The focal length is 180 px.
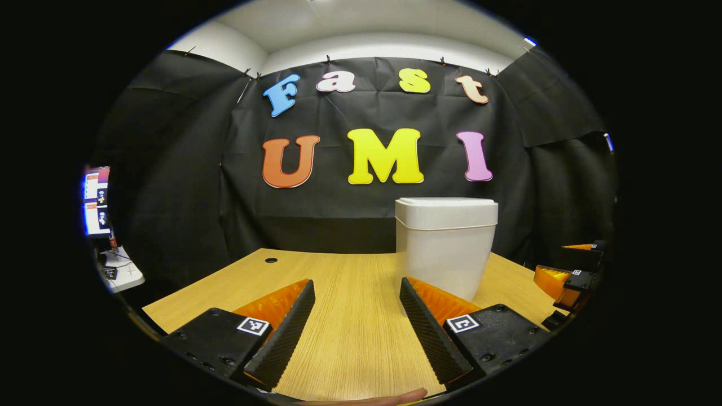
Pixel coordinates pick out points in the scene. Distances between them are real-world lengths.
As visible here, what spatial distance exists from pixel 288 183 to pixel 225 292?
21.30 inches

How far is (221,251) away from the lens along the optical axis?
666 millimetres

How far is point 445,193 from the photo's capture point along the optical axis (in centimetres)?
69.8

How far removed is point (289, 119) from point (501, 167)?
109.9 centimetres

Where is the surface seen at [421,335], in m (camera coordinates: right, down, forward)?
(0.039, 0.091, 0.082)

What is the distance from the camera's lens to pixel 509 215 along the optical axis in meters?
0.679

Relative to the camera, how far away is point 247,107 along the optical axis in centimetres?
67.2

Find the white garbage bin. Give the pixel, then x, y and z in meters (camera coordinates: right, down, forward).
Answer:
(445, 247), at (0.135, 0.070, 0.254)

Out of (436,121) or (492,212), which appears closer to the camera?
(492,212)

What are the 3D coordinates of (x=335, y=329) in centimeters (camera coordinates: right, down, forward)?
(-4.3, 25.2, 25.9)

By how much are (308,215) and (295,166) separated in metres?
0.249

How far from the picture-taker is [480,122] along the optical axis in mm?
684

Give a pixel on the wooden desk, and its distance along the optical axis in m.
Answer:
[350,281], 0.459 m

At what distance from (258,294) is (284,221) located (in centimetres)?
41.0

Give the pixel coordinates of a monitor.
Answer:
[95,200]

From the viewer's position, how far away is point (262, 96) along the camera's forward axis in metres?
0.700

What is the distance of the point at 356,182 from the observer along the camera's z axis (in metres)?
0.724

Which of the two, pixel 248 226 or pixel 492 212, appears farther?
pixel 248 226

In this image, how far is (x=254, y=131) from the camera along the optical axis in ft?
2.289
